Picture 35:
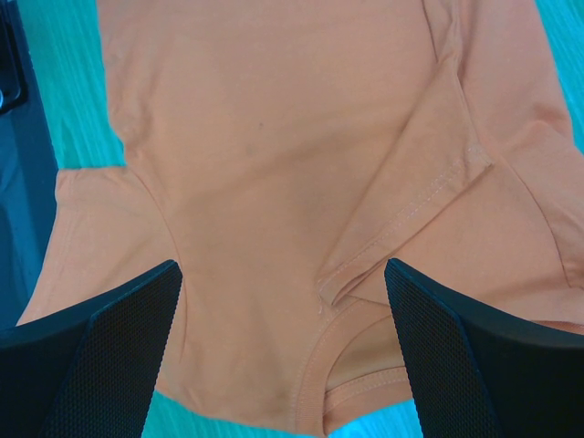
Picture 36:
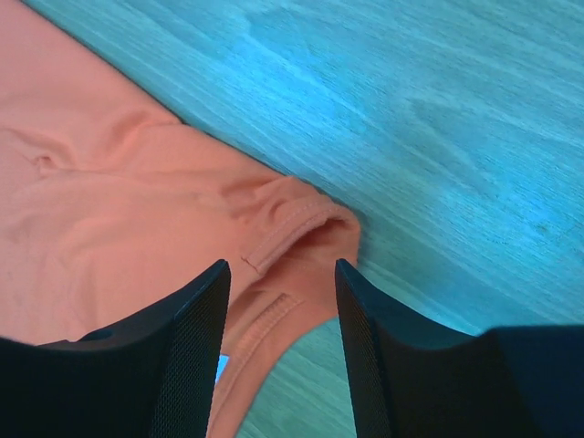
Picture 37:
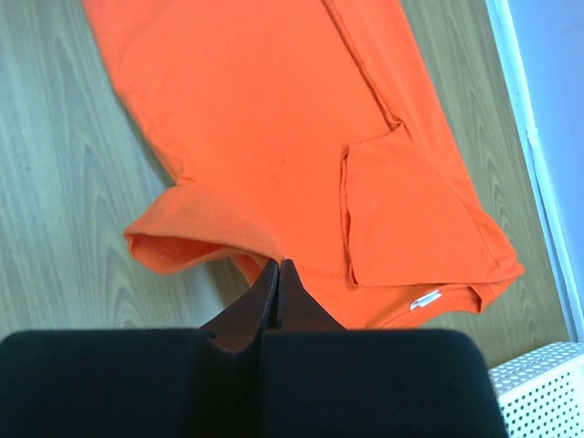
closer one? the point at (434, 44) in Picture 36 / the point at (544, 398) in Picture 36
The point at (544, 398) in Picture 36.

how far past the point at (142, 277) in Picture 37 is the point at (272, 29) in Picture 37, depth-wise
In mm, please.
61 millimetres.

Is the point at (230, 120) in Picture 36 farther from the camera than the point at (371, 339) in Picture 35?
No.

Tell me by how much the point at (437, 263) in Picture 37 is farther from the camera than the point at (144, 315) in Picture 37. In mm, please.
94 millimetres.

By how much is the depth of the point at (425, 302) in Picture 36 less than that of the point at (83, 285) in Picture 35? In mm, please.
111 millimetres.

